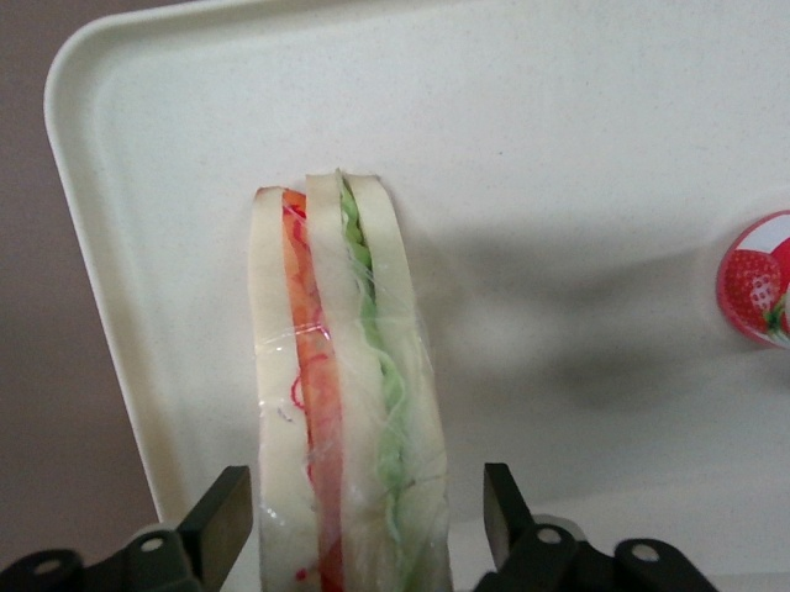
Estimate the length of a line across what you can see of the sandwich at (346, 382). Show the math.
Real size: about 4.6 cm
Edges: (257, 386), (433, 379)
Size in pixels = sqrt((433 - 257)^2 + (386 - 379)^2) = 176 px
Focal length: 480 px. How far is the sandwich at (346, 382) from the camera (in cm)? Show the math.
Depth = focal length * real size / size in pixels = 480 * 4.6 / 176 = 12.5 cm
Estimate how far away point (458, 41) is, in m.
0.163
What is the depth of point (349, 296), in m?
0.136
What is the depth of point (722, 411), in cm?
19.1
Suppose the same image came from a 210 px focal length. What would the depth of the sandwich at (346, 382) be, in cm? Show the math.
Depth = focal length * real size / size in pixels = 210 * 4.6 / 176 = 5.5 cm
